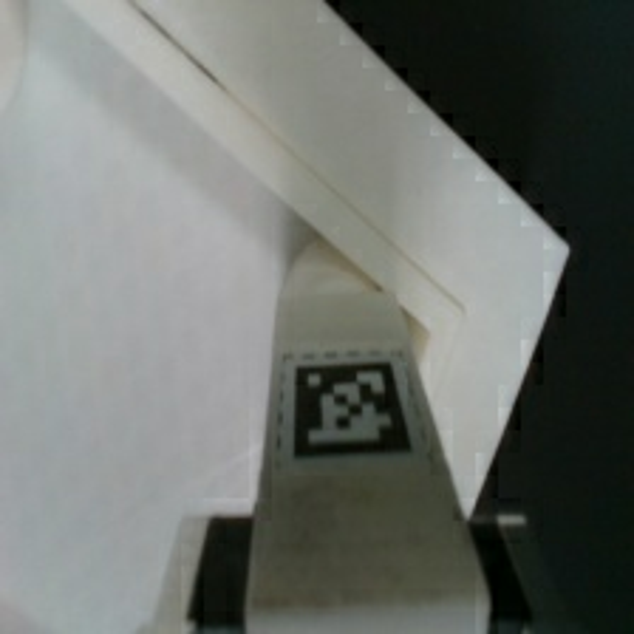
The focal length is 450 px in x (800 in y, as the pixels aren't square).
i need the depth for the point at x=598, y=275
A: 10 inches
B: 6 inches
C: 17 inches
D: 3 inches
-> B
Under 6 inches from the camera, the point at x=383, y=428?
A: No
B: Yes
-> B
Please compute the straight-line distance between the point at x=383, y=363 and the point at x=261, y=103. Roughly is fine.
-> 2 inches
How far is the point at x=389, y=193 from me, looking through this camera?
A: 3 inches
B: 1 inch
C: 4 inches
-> C
